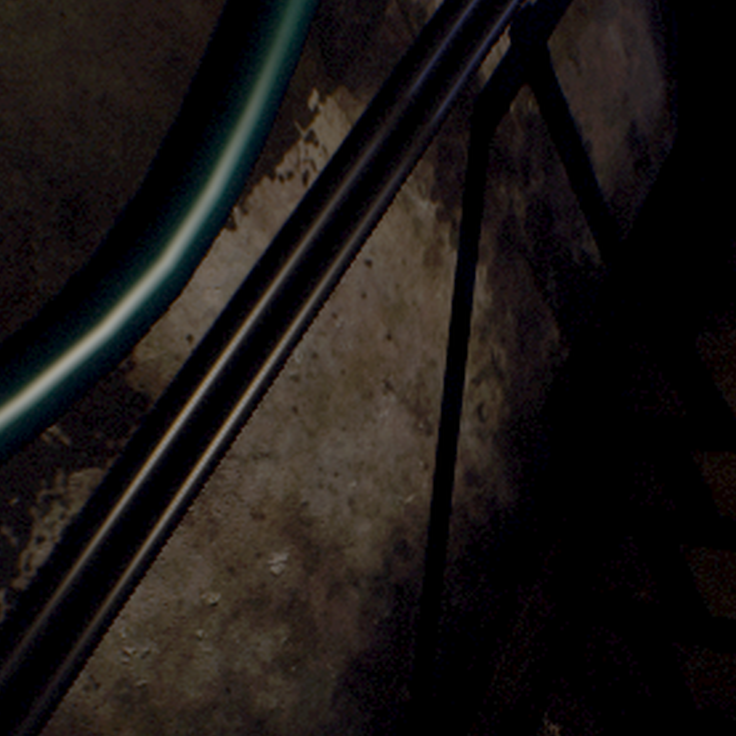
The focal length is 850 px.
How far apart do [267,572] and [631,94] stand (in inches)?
91.4

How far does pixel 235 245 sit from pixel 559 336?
1.41 meters

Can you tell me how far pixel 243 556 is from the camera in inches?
79.6

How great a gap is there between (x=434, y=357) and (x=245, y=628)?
96 cm

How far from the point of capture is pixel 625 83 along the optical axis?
331 cm

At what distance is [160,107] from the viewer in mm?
1872

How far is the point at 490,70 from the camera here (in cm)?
269

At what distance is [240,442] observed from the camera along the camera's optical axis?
2.02 m

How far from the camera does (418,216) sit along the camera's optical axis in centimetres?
247

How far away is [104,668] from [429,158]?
157cm

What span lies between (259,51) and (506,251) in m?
1.14

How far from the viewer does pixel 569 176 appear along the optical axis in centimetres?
305

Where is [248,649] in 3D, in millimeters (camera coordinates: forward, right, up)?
(2031, -291, -693)

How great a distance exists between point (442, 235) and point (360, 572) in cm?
99

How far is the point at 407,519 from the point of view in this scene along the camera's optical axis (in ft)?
8.05

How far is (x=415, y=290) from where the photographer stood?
2.47 meters

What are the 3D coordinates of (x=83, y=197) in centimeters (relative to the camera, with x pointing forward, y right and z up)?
(175, -52, 29)

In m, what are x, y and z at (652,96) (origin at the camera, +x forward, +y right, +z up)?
(3.47, 1.12, 1.02)
